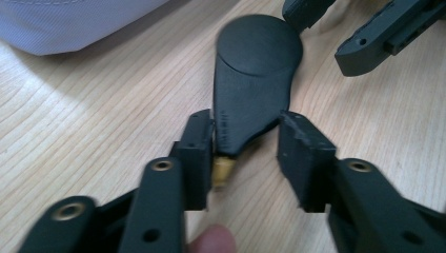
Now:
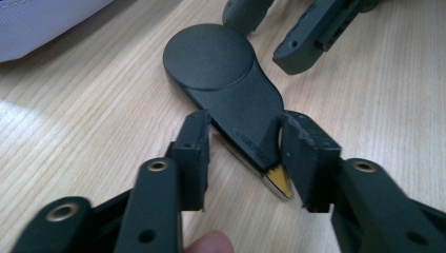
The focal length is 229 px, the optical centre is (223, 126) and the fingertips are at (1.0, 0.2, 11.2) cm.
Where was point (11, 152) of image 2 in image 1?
[59, 141]
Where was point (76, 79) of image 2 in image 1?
[125, 75]
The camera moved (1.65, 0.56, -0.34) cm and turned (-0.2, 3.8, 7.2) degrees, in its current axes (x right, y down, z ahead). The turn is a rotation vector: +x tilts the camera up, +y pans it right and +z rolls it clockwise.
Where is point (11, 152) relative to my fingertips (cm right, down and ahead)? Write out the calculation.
Same point in image 1: (59, 141)
Lens distortion: small
Without the rotation = (59, 141) rotated by (0.2, -3.8, -7.2) degrees = (38, 163)
Disparity in x = 38 - 11 = 27 px
Pixels from centre = 38 - 223 = -185 px
Depth = (focal length · move right - pixels from centre · move ahead) / disparity = (229 · 1.65 - (-185) · (-0.34)) / 27 = (377.85 - 62.9) / 27 = 314.95 / 27 = 11.7 cm
Right of the camera = (x - centre x) · depth / focal length = (11 - 223) · 11.7 / 229 = -10.8 cm
Down from the camera = (y - centre y) · depth / focal length = (152 - 126) · 11.7 / 229 = 1.3 cm
From the fingertips = (right, down, depth) - fingertips = (-10.8, 1.3, 11.7) - (1.0, 0.2, 11.2) = (-11.8, 1.1, 0.5) cm
Is that point where the fingertips would close? no
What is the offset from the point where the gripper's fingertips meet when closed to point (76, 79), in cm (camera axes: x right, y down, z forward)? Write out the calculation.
Same point in image 1: (125, 75)
Lens distortion: small
Without the rotation = (125, 75) rotated by (0.2, -3.8, -7.2) degrees = (100, 87)
Disparity in x = 100 - 76 = 24 px
Pixels from centre = 100 - 223 = -123 px
Depth = (focal length · move right - pixels from centre · move ahead) / disparity = (229 · 1.65 - (-123) · (-0.34)) / 24 = (377.85 - 41.82) / 24 = 336.03 / 24 = 14.0 cm
Right of the camera = (x - centre x) · depth / focal length = (76 - 223) · 14.0 / 229 = -9.0 cm
Down from the camera = (y - centre y) · depth / focal length = (79 - 126) · 14.0 / 229 = -2.9 cm
From the fingertips = (right, down, depth) - fingertips = (-9.0, -2.9, 14.0) - (1.0, 0.2, 11.2) = (-10.0, -3.1, 2.8) cm
Is that point where the fingertips would close? no
